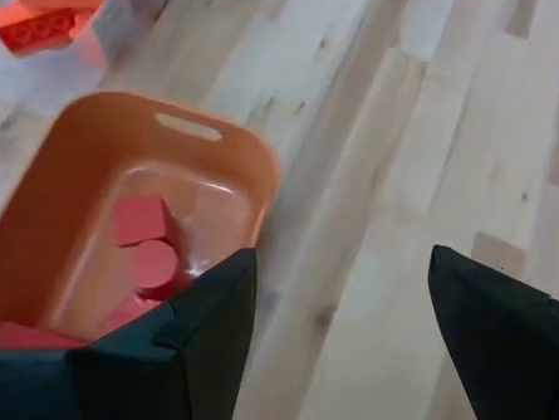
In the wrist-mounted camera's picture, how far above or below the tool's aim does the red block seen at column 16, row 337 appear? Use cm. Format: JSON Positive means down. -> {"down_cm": 11.1}
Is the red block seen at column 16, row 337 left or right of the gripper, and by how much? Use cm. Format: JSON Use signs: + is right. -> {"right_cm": -18.9}
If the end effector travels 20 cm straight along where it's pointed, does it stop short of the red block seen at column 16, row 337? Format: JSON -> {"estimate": false}
